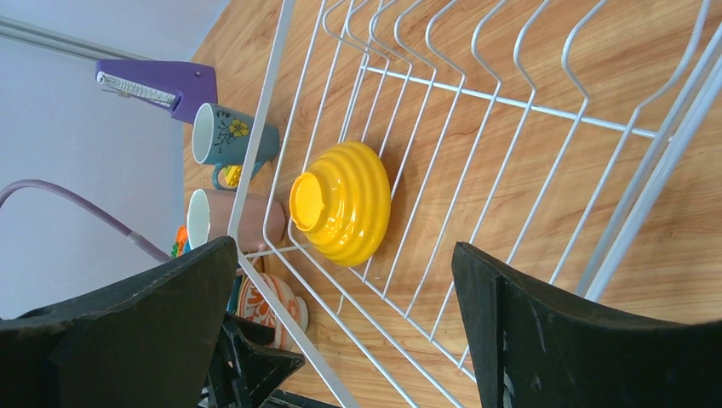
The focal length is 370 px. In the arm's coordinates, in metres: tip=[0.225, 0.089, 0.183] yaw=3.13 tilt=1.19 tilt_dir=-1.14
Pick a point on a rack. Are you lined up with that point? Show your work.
Rack: pixel (417, 78)
Where the gripper would land, going straight down: (525, 243)
Gap right in the picture ≈ -0.091 m
Gap up in the picture ≈ 0.158 m
Picture right, in the arm's axes = (cos(yaw), sin(yaw)) = (cos(3.13), sin(3.13)) = (-1.000, 0.012)
Picture up, in the arm's axes = (-sin(yaw), cos(yaw)) = (-0.012, -1.000)
Move = gap right * picture right + gap up * picture up = -0.091 * (-1.000, 0.012) + 0.158 * (-0.012, -1.000) = (0.089, -0.159) m
New position = tip + move = (0.225, 0.089) + (0.089, -0.159) = (0.314, -0.070) m
Length of the move = sqrt(0.089^2 + (-0.159)^2) = 0.182 m
Lined up (within 0.02 m)? 0.182 >= 0.02, so no
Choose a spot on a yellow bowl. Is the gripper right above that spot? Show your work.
Yellow bowl: pixel (339, 206)
Where the gripper would land, going straight down: (525, 243)
Gap right in the picture ≈ -0.133 m
Gap up in the picture ≈ 0.034 m
Picture right, in the arm's axes = (cos(yaw), sin(yaw)) = (cos(3.13), sin(3.13)) = (-1.000, 0.012)
Picture up, in the arm's axes = (-sin(yaw), cos(yaw)) = (-0.012, -1.000)
Move = gap right * picture right + gap up * picture up = -0.133 * (-1.000, 0.012) + 0.034 * (-0.012, -1.000) = (0.133, -0.036) m
New position = tip + move = (0.225, 0.089) + (0.133, -0.036) = (0.358, 0.053) m
Length of the move = sqrt(0.133^2 + (-0.036)^2) = 0.138 m
Lined up (within 0.02 m)? 0.138 >= 0.02, so no
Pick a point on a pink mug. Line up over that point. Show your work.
Pink mug: pixel (211, 201)
Where the gripper would land, going straight down: (525, 243)
Gap right in the picture ≈ -0.324 m
Gap up in the picture ≈ 0.053 m
Picture right, in the arm's axes = (cos(yaw), sin(yaw)) = (cos(3.13), sin(3.13)) = (-1.000, 0.012)
Picture up, in the arm's axes = (-sin(yaw), cos(yaw)) = (-0.012, -1.000)
Move = gap right * picture right + gap up * picture up = -0.324 * (-1.000, 0.012) + 0.053 * (-0.012, -1.000) = (0.323, -0.057) m
New position = tip + move = (0.225, 0.089) + (0.323, -0.057) = (0.548, 0.032) m
Length of the move = sqrt(0.323^2 + (-0.057)^2) = 0.328 m
Lined up to begin with (within 0.02 m)? 0.328 >= 0.02, so no
